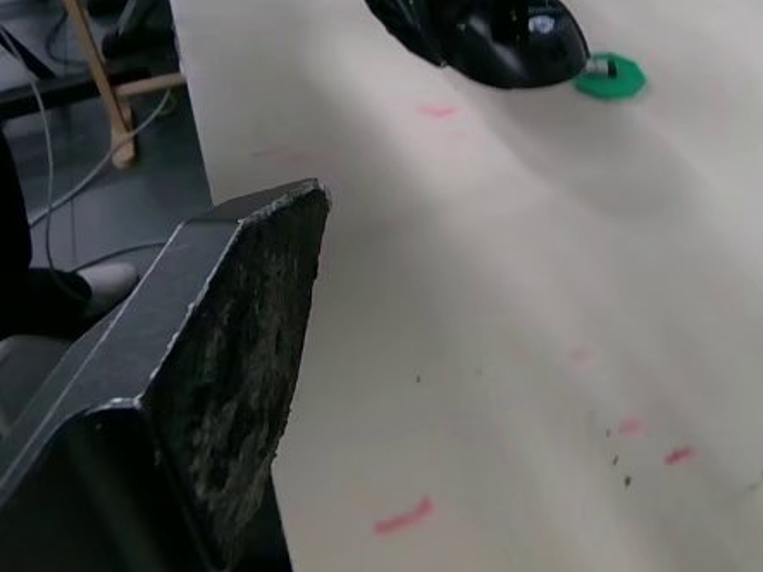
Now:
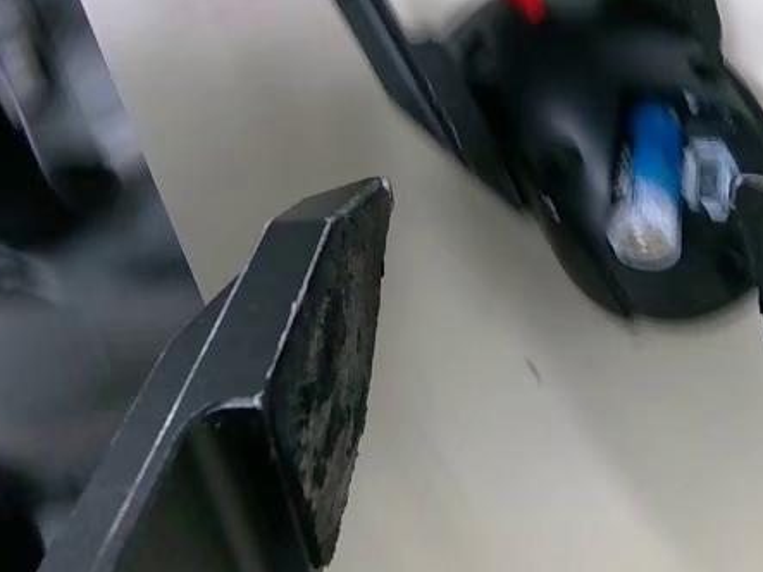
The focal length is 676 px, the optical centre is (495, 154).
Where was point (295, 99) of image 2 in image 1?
hidden
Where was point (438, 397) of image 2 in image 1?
[351, 383]
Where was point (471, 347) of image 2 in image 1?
[377, 362]
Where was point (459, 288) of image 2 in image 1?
[379, 331]
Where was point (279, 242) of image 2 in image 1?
on the gripper
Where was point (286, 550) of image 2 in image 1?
on the gripper
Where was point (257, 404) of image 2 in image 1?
on the gripper
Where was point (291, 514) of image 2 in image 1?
on the gripper
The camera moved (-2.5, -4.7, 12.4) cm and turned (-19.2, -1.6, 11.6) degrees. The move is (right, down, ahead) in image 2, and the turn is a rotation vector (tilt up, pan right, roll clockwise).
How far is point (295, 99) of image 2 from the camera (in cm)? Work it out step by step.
Match in image 1: hidden, so can't triangulate
Depth: about 19.8 cm
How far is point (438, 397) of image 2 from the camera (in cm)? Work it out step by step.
Match in image 1: (351, 383)
Lens distortion: small
Without the rotation = (351, 383) rotated by (19.2, 1.6, -11.6) degrees = (402, 170)
Disparity in y = 170 - 397 = -227 px
Pixels from centre = 170 - 154 = 16 px
Depth = (focal length * move down - pixels from centre * move ahead) / disparity = (676 * (-4.7) - 16 * 12.4) / (-227) = (-3177.2 - 198.4) / (-227) = -3375.6 / (-227) = 14.9 cm
